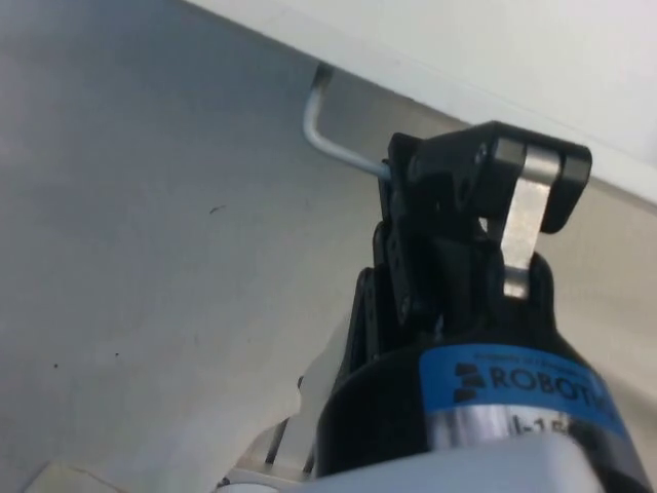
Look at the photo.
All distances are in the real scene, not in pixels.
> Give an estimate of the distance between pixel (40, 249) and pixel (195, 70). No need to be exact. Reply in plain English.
About 0.21 meters apart.
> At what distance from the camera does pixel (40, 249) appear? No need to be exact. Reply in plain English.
The camera is 0.56 meters from pixel (40, 249).
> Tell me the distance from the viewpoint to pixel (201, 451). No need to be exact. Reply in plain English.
Around 0.61 meters.
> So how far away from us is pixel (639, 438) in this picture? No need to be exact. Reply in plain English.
Roughly 0.63 meters.
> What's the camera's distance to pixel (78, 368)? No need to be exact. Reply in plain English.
I'd say 0.59 meters.
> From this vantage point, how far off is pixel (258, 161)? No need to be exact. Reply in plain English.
It's 0.54 meters away.
